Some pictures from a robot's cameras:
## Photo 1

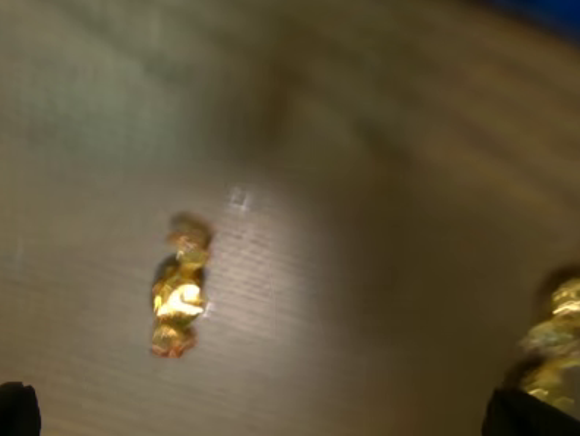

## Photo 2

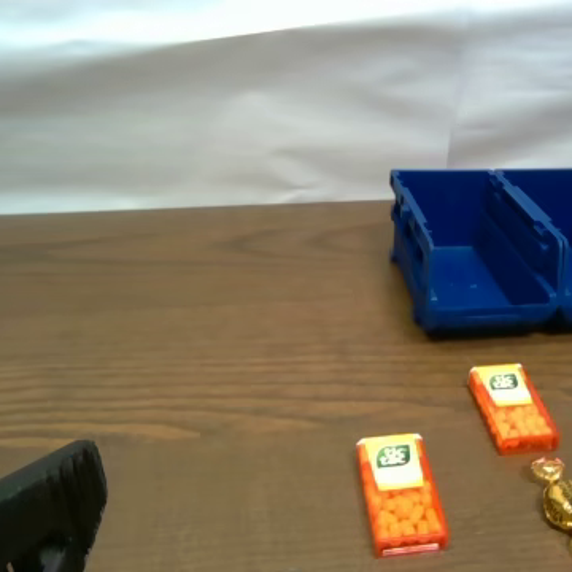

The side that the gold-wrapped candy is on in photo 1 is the left.
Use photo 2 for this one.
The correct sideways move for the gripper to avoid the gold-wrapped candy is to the left.
